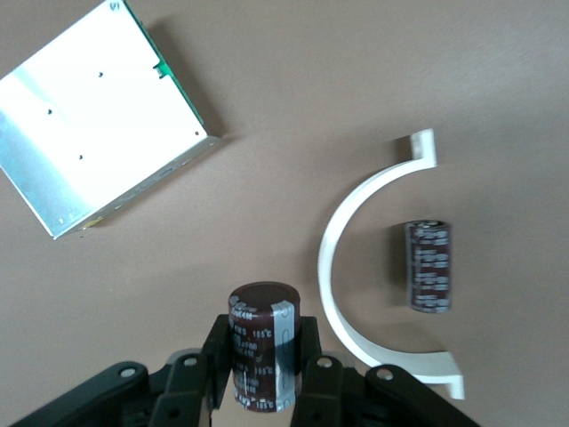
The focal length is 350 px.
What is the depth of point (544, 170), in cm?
24.6
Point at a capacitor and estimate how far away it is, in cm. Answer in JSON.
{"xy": [260, 358], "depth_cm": 13.1}
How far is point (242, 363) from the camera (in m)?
0.135
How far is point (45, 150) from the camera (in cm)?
22.1
